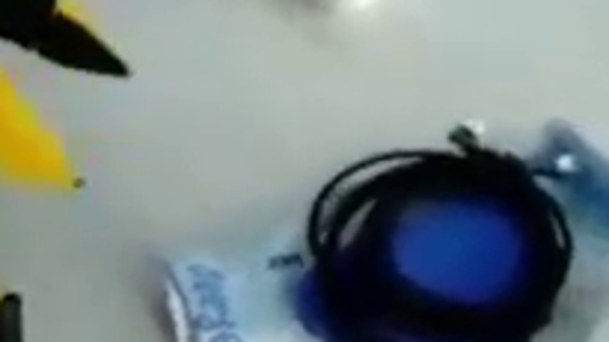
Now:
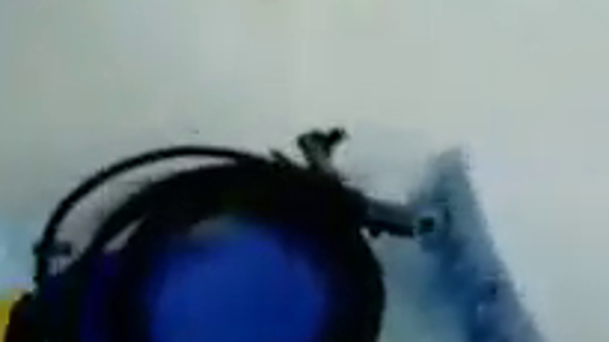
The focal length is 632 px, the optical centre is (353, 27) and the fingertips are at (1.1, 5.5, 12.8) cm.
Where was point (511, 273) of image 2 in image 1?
out of view
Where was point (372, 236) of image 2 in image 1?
[538, 181]
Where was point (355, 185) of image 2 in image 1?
[507, 154]
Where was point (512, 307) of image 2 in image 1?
out of view
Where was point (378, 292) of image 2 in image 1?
[559, 210]
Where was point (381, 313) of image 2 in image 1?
[567, 228]
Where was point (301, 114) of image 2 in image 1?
[427, 125]
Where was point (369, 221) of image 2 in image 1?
[531, 172]
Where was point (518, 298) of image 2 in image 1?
out of view
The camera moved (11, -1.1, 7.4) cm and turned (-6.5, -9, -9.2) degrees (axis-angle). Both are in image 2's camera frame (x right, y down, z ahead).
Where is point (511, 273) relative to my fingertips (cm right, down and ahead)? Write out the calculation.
In image 1: out of view, so can't triangulate
Estimated depth ≈ 17.6 cm
Right of the camera ≈ 4.8 cm
Down from the camera ≈ 7.4 cm
From the fingertips = (right, down, depth) − fingertips = (4.8, 7.4, 17.6) − (1.1, 5.5, 12.8) = (3.7, 1.9, 4.8) cm
Between the fingers? no
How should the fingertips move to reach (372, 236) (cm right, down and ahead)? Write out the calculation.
In image 1: (538, 181)
Lens distortion: noticeable, but triangulation still works here
Corrected for the turn = (538, 181) rotated by (6.5, 9, 9.2) degrees = (623, 150)
Shift in x = 623 − 372 = 251 px
Pixels from centre = 623 − 353 = 270 px
Depth = (focal length × move right − pixels from centre × move ahead) / shift = (632 × 11 − 270 × 7.4) / 251 = (6952 − 1998) / 251 = 4954 / 251 = 19.7 cm
Right of the camera ≈ 0.6 cm
Down from the camera ≈ 6.8 cm
From the fingertips = (right, down, depth) − fingertips = (0.6, 6.8, 19.7) − (1.1, 5.5, 12.8) = (-0.5, 1.3, 6.9) cm
Between the fingers? no
